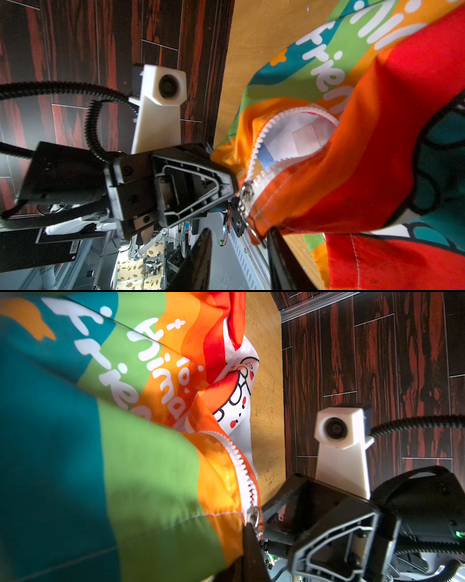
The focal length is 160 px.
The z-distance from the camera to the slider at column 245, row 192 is 10.8 cm.
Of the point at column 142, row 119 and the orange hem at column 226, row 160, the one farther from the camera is the point at column 142, row 119.
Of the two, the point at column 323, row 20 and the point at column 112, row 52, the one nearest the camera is the point at column 323, row 20.
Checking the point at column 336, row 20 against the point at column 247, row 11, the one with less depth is the point at column 336, row 20.
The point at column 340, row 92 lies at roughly 14.6 cm from the camera.
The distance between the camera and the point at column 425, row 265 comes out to 12.0 cm.
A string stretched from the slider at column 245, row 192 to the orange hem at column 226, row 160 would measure 2.7 cm.
